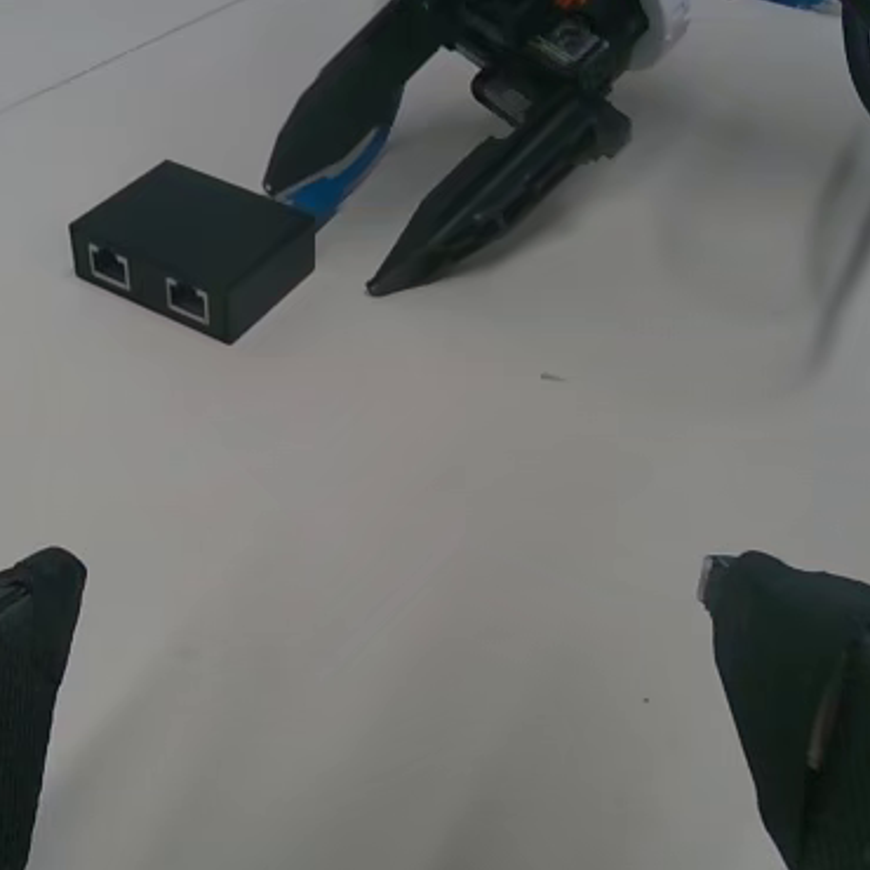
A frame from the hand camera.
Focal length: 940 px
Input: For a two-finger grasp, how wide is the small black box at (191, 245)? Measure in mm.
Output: Close to 57 millimeters.
